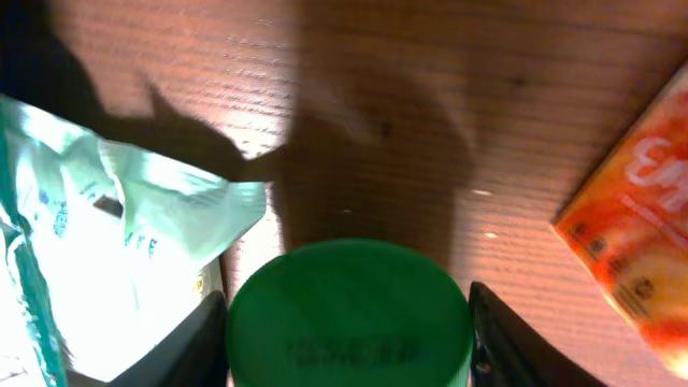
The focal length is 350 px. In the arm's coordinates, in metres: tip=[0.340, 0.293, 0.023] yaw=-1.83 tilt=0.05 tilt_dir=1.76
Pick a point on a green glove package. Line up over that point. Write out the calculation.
Green glove package: pixel (120, 218)
Going straight down, the gripper lands at: (345, 247)
Error right in the picture ≈ -0.059 m
Error up in the picture ≈ 0.026 m
Picture right, in the arm's axes = (cos(yaw), sin(yaw)) = (cos(-1.83), sin(-1.83)) = (-0.256, -0.967)
Picture up, in the arm's axes = (-sin(yaw), cos(yaw)) = (0.967, -0.256)
Move = error right · picture right + error up · picture up = -0.059 · (-0.256, -0.967) + 0.026 · (0.967, -0.256) = (0.040, 0.050) m
Target = tip + move = (0.340, 0.293) + (0.040, 0.050) = (0.380, 0.343) m
Distance to move = √(0.040² + 0.050²) = 0.064 m
Lined up to begin with (within 0.02 m)? 0.064 ≥ 0.02, so no
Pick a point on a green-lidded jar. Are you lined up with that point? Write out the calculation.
Green-lidded jar: pixel (349, 318)
Going straight down, the gripper lands at: (345, 247)
Error right in the picture ≈ 0.003 m
Error up in the picture ≈ 0.012 m, ignoring height (the point only appears below the landing spot because of the viewpoint)
Picture right, in the arm's axes = (cos(yaw), sin(yaw)) = (cos(-1.83), sin(-1.83)) = (-0.256, -0.967)
Picture up, in the arm's axes = (-sin(yaw), cos(yaw)) = (0.967, -0.256)
Move = error right · picture right + error up · picture up = 0.003 · (-0.256, -0.967) + 0.012 · (0.967, -0.256) = (0.011, -0.006) m
Target = tip + move = (0.340, 0.293) + (0.011, -0.006) = (0.351, 0.287) m
Distance to move = √(0.011² + (-0.006)²) = 0.013 m
Lined up (within 0.02 m)? 0.013 < 0.02, so yes
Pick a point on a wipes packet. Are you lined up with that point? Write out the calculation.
Wipes packet: pixel (621, 224)
Going straight down, the gripper lands at: (345, 247)
Error right in the picture ≈ 0.074 m
Error up in the picture ≈ 0.024 m
Picture right, in the arm's axes = (cos(yaw), sin(yaw)) = (cos(-1.83), sin(-1.83)) = (-0.256, -0.967)
Picture up, in the arm's axes = (-sin(yaw), cos(yaw)) = (0.967, -0.256)
Move = error right · picture right + error up · picture up = 0.074 · (-0.256, -0.967) + 0.024 · (0.967, -0.256) = (0.004, -0.078) m
Target = tip + move = (0.340, 0.293) + (0.004, -0.078) = (0.344, 0.215) m
Distance to move = √(0.004² + (-0.078)²) = 0.078 m
Lined up (within 0.02 m)? 0.078 ≥ 0.02, so no
